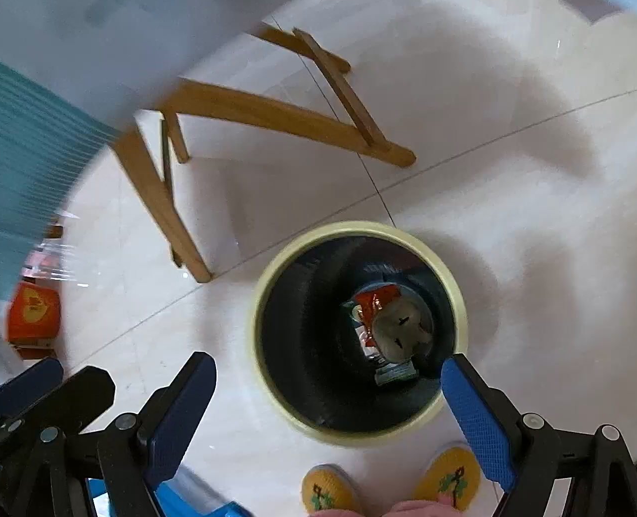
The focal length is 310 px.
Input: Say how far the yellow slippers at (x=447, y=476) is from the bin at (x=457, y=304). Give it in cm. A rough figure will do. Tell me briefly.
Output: Straight line: 36 cm.
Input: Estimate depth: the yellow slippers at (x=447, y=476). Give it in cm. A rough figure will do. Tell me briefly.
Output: About 40 cm from the camera.
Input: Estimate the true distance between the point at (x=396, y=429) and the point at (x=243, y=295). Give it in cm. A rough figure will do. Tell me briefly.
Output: Just about 47 cm.
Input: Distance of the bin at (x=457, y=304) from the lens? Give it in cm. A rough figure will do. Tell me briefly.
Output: About 28 cm from the camera.
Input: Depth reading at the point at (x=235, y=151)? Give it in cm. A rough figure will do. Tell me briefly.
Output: Looks like 77 cm.
